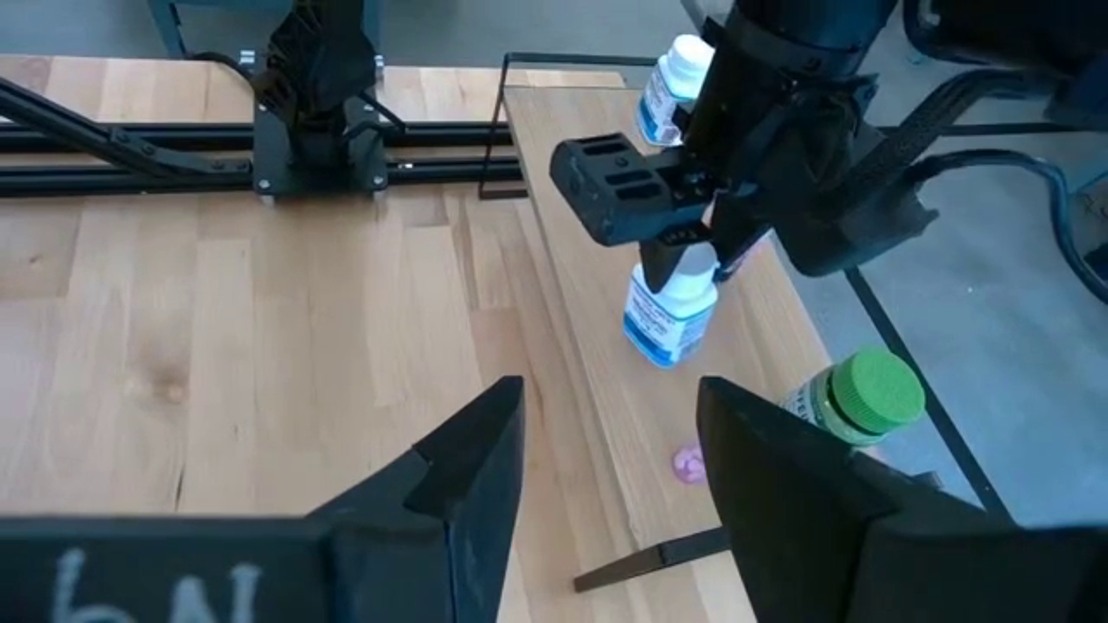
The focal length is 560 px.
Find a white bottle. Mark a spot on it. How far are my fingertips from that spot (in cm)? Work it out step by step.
Where the fingertips would meet: pixel (608, 402), depth: about 10.9 cm
White bottle: pixel (667, 317), depth: about 33.7 cm
Forward = object depth - fingertip depth = 33.7 - 10.9 = 22.8 cm
Right of the fingertips: about 5.8 cm
Down from the fingertips: about -1.2 cm
Straight-line distance = sqrt(forward^2 + right^2 + down^2) = sqrt(22.8^2 + 5.8^2 + (-1.2)^2) = 23.6 cm
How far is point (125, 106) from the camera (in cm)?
57.8
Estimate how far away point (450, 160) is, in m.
0.62
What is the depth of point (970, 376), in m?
1.66
